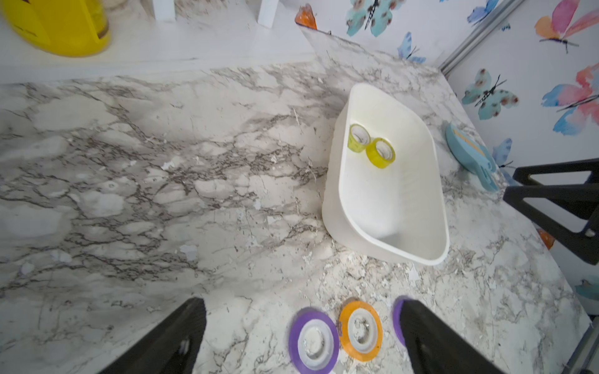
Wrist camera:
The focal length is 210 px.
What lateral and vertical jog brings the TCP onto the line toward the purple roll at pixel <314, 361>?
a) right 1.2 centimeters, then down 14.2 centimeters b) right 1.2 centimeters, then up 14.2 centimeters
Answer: a)
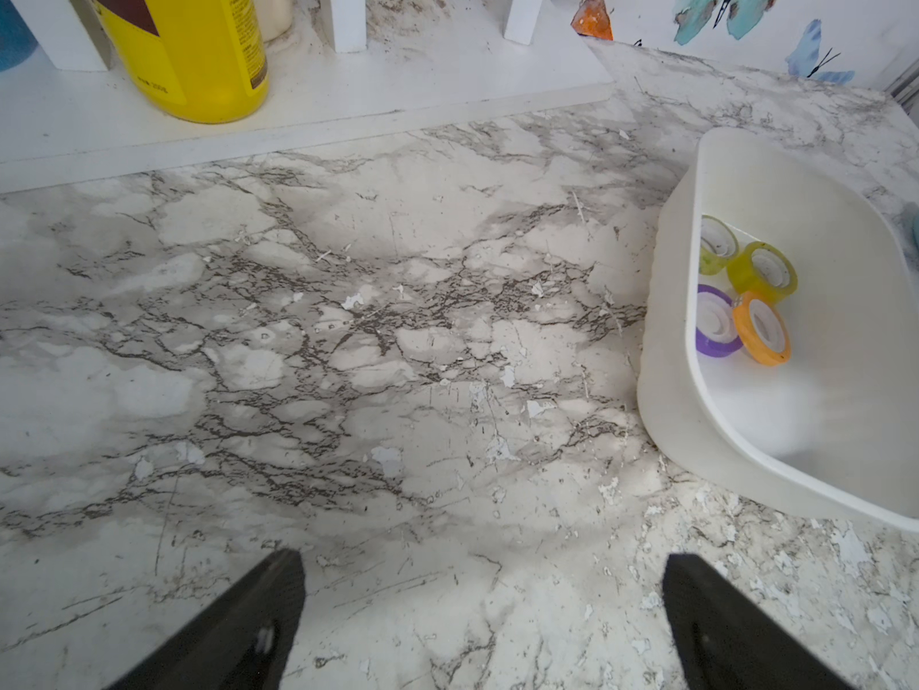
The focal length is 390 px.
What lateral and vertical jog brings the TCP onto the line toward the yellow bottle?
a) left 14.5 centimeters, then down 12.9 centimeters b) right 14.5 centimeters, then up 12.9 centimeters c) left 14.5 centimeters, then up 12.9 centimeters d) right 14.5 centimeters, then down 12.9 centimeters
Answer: c)
